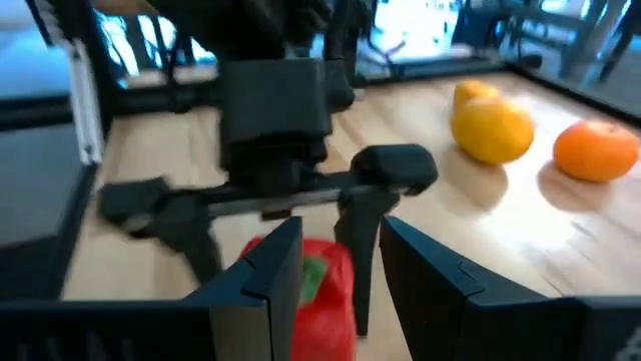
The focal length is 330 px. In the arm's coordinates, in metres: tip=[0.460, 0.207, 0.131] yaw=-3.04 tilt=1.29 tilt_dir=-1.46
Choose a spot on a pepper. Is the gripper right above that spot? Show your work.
Pepper: pixel (323, 294)
Spot straight below the gripper: (345, 318)
Gap right in the image ≈ -0.009 m
Gap up in the image ≈ 0.009 m
Image right, in the arm's axes = (cos(yaw), sin(yaw)) = (cos(-3.04), sin(-3.04)) = (-0.995, -0.101)
Image up, in the arm's axes = (-sin(yaw), cos(yaw)) = (0.101, -0.995)
Move = gap right · image right + gap up · image up = -0.009 · (-0.995, -0.101) + 0.009 · (0.101, -0.995) = (0.010, -0.008) m
Goal = tip + move = (0.460, 0.207) + (0.010, -0.008) = (0.470, 0.199) m
Distance to move = √(0.010² + (-0.008)²) = 0.013 m
Lined up (within 0.02 m)? 0.013 < 0.02, so yes
